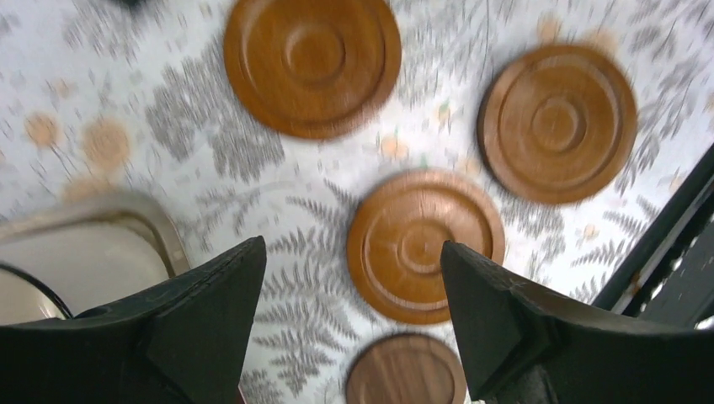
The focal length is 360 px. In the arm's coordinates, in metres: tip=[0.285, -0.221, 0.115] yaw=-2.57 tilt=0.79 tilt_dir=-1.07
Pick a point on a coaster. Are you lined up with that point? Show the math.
Coaster: at (558, 108)
Spot straight below the gripper: (344, 220)
Offset right in the image ~ 0.145 m
Offset up in the image ~ 0.077 m
Image right, in the arm's axes = (cos(yaw), sin(yaw)) = (cos(-2.57), sin(-2.57)) = (-0.841, -0.541)
Image up, in the arm's axes = (-sin(yaw), cos(yaw)) = (0.541, -0.841)
Move = offset right * image right + offset up * image up = 0.145 * (-0.841, -0.541) + 0.077 * (0.541, -0.841) = (-0.080, -0.143) m
New position = tip + move = (0.285, -0.221) + (-0.080, -0.143) = (0.205, -0.364) m
Length of the move = sqrt((-0.080)**2 + (-0.143)**2) = 0.164 m
Lined up (within 0.02 m)? 0.164 >= 0.02, so no
